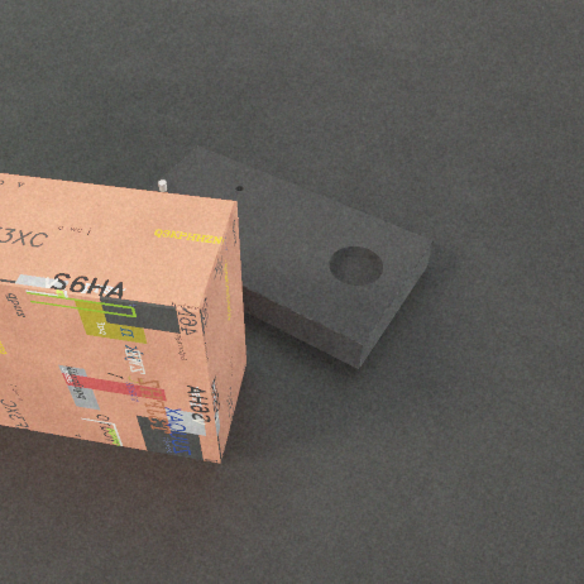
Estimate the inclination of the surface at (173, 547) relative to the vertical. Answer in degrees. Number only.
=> 90
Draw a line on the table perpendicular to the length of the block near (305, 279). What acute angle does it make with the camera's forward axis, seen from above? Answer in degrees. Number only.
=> 32
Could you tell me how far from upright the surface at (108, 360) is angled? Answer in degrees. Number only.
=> 0
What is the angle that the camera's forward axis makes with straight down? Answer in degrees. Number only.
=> 41
